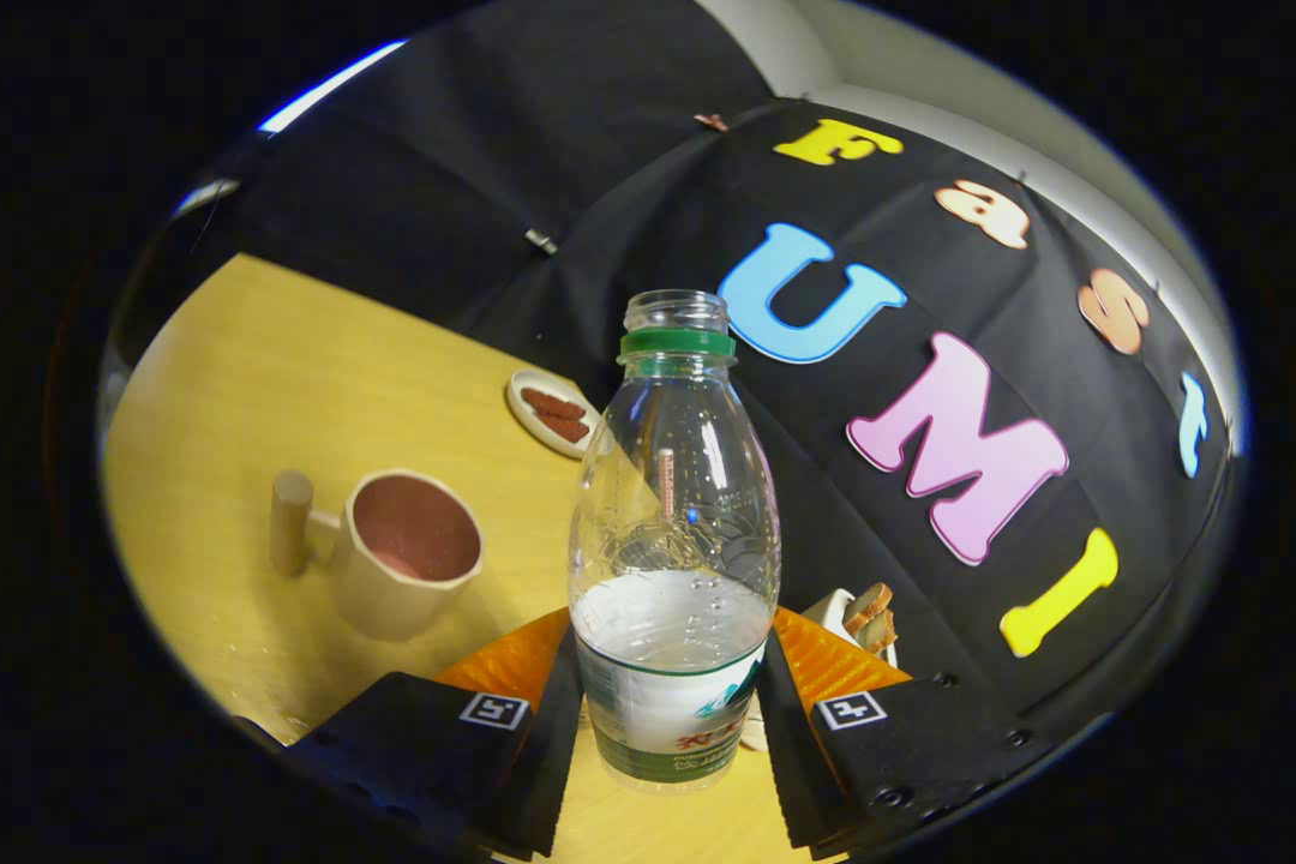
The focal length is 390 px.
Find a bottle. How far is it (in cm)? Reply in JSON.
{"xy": [672, 532], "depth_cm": 9.3}
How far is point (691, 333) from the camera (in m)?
0.10
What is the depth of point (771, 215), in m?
0.73
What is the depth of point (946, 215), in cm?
56.8
